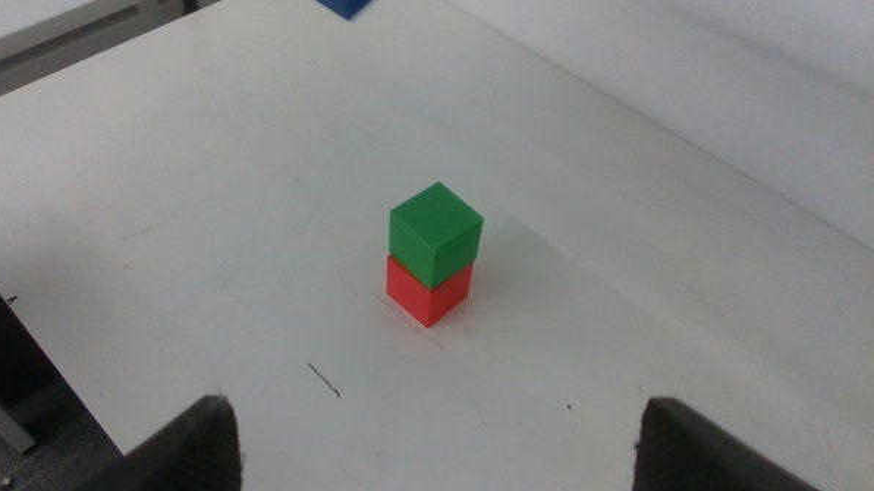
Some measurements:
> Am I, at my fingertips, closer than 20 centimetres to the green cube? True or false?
False
